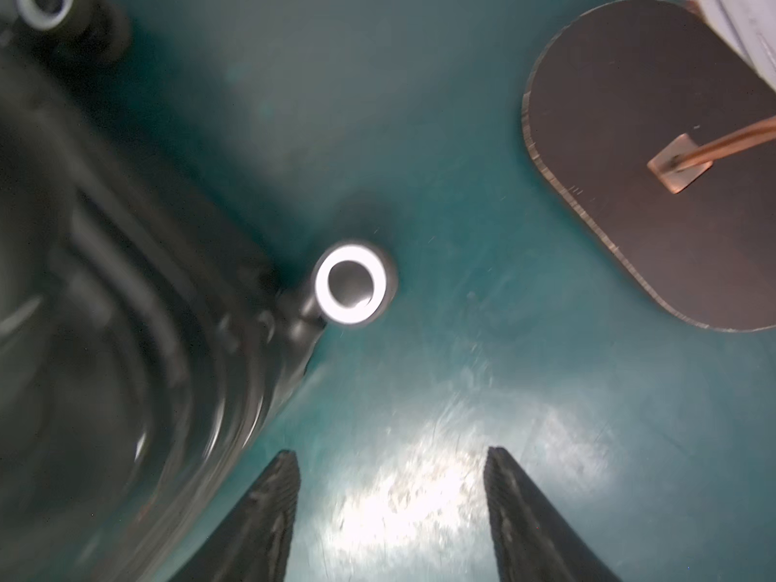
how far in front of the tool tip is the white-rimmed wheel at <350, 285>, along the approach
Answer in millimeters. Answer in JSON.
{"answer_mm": 139}
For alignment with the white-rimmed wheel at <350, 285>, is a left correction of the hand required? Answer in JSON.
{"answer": true}
